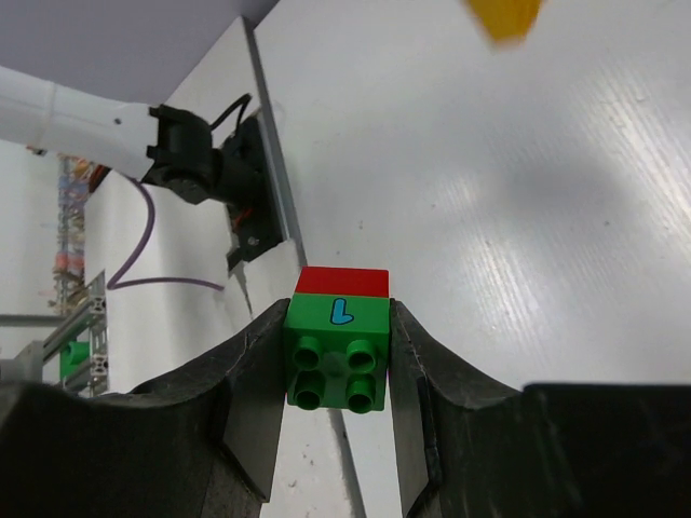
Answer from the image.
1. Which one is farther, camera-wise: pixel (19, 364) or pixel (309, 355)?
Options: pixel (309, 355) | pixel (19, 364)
pixel (19, 364)
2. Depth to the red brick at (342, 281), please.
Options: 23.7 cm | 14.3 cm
14.3 cm
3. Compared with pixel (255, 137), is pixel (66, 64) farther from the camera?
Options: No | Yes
Yes
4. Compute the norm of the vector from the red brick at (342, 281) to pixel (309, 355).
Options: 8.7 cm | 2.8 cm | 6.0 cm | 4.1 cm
2.8 cm
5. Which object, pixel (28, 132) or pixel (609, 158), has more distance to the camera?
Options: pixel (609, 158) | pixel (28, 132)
pixel (28, 132)
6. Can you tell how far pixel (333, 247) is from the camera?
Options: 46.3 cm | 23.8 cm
46.3 cm
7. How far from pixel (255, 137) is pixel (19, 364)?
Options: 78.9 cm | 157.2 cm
78.9 cm
